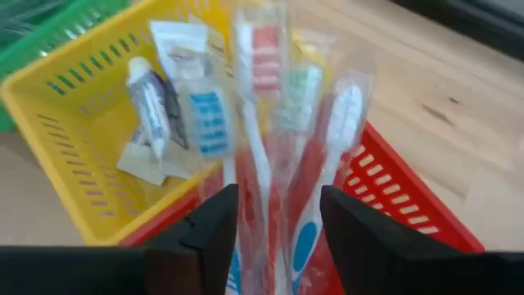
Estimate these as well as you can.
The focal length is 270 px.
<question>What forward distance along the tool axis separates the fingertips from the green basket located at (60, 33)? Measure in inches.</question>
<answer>About 3.2 in.</answer>
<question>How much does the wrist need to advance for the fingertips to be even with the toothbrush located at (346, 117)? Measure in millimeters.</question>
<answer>About 29 mm.</answer>
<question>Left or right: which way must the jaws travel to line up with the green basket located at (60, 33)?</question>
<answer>Left.</answer>
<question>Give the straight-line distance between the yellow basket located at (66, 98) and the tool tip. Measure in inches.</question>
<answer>About 6.1 in.</answer>
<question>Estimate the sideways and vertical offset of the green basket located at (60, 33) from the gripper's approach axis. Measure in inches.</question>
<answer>5.2 in left, then 2.6 in up.</answer>
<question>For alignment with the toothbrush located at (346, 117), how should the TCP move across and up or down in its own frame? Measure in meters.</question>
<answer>0.031 m right, then 0.025 m up.</answer>
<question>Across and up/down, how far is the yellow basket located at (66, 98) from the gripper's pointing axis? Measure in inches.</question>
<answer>5.3 in left, then 1.0 in up.</answer>
